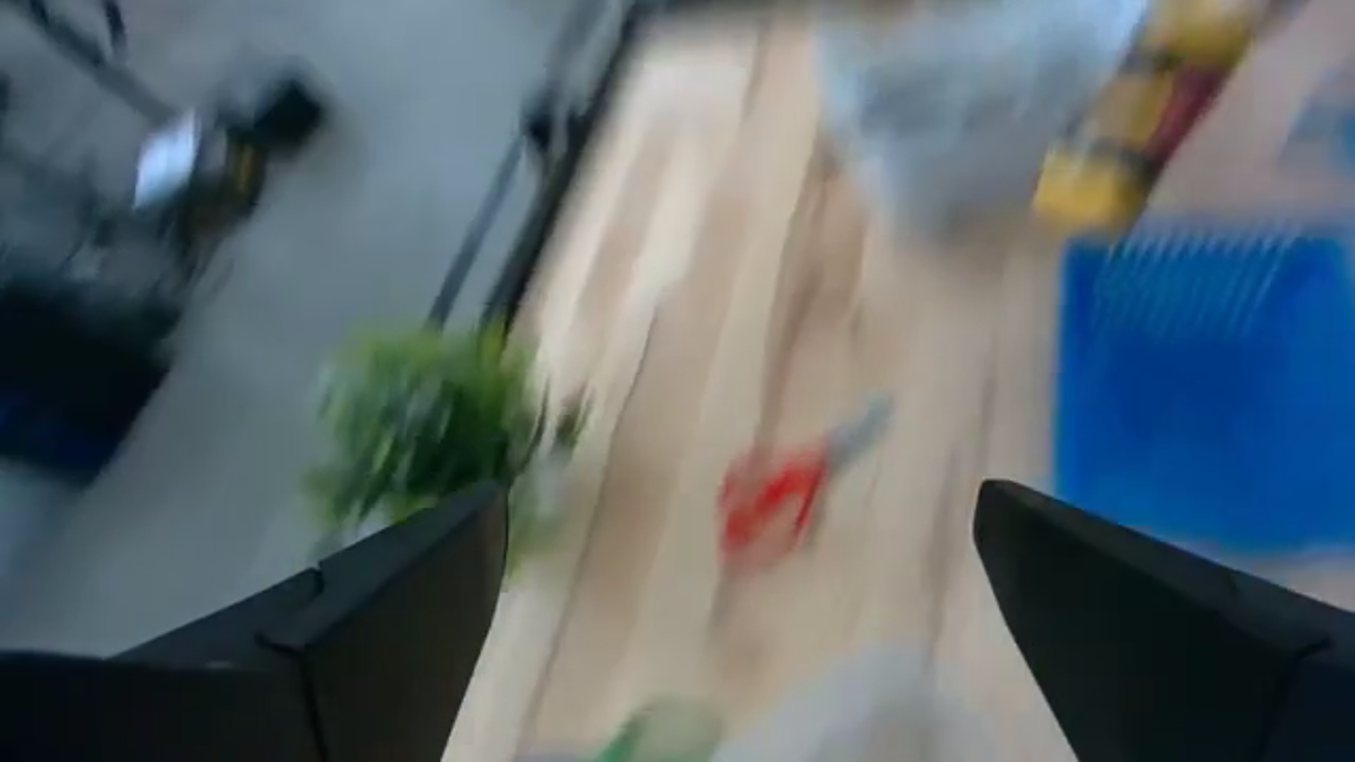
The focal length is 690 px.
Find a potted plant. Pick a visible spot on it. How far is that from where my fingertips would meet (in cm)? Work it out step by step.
Where the fingertips would meet: at (747, 507), depth: about 11.0 cm
Potted plant: at (439, 424), depth: about 35.4 cm
Forward = object depth - fingertip depth = 35.4 - 11.0 = 24.4 cm
Right of the fingertips: about -13.6 cm
Down from the fingertips: about 0.0 cm
Distance = sqrt(forward^2 + right^2 + down^2) = sqrt(24.4^2 + (-13.6)^2 + 0.0^2) = 27.9 cm
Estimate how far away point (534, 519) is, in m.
0.432
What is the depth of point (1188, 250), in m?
0.335
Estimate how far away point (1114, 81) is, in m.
0.232
